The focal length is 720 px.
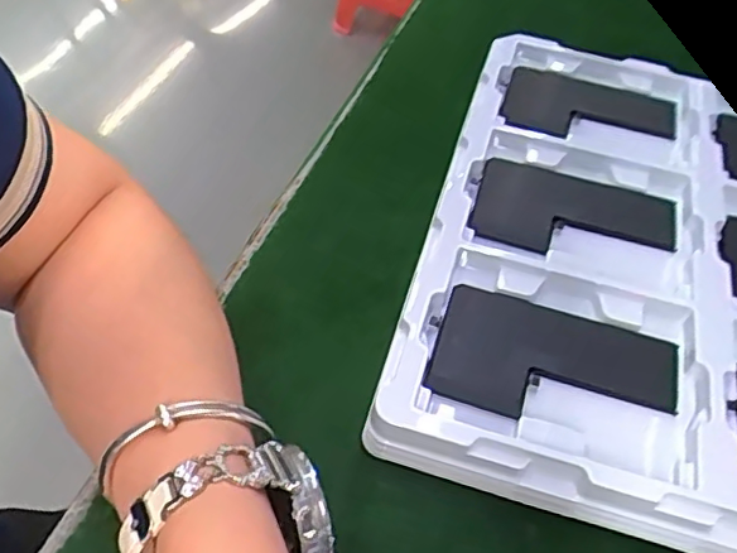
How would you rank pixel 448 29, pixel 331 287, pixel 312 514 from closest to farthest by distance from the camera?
pixel 312 514 → pixel 331 287 → pixel 448 29

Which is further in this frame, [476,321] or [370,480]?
[476,321]

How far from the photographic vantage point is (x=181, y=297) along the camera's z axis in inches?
11.30

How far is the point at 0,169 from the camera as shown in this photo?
10.44 inches

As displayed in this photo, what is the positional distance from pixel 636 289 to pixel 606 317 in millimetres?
24

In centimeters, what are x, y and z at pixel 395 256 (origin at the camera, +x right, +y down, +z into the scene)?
(1.4, -1.0, 37.6)

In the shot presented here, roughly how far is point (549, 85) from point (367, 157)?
129mm

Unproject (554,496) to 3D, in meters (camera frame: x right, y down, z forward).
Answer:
(0.075, 0.088, 0.287)

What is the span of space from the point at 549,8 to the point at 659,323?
0.401 metres

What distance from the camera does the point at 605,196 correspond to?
0.400 meters

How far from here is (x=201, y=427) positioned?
0.774ft

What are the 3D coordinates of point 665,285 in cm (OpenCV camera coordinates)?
(14.6, 0.5, 35.1)

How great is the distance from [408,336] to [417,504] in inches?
2.77

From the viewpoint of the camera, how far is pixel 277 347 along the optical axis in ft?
1.115

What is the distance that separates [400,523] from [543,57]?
324 mm

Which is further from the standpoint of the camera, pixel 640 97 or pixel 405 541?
pixel 640 97

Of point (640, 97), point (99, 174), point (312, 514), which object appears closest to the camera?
point (312, 514)

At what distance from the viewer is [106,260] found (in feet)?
0.939

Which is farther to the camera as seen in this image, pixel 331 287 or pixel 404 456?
pixel 331 287

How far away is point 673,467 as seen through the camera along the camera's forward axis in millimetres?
290

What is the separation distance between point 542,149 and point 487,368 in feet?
0.526

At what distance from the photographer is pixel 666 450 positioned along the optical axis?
295mm

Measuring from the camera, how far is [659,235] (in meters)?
0.377
